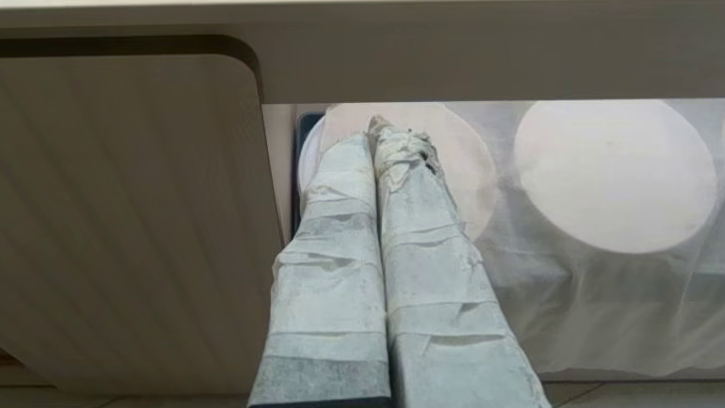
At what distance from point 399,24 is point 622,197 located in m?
0.510

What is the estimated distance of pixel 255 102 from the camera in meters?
0.403

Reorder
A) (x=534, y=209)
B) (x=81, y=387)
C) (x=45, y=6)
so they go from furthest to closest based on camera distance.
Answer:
1. (x=81, y=387)
2. (x=534, y=209)
3. (x=45, y=6)

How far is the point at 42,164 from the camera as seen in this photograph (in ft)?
1.497

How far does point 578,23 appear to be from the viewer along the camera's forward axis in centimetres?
35.6

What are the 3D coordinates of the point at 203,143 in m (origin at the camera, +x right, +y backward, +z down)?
(-0.114, -0.439, -0.043)

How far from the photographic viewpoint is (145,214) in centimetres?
52.6

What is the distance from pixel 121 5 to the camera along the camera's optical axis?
0.330m

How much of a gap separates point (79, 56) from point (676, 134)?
2.349ft

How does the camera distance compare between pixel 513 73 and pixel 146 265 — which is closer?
pixel 513 73

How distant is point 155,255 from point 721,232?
0.641 meters

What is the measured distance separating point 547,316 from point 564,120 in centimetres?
24.6

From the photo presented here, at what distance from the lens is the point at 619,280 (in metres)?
0.759

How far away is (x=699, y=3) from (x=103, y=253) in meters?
0.517

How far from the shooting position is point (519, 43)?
37.0 cm

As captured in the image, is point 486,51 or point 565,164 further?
point 565,164

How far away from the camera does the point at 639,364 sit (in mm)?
954

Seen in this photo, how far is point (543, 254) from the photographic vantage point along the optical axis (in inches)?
29.71

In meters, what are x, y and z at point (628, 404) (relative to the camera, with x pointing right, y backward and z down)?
(0.452, -1.119, 0.343)

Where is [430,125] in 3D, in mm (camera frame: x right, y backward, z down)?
(84, -811, -100)

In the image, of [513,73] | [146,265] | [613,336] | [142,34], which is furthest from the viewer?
[613,336]

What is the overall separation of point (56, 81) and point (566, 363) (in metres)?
0.801
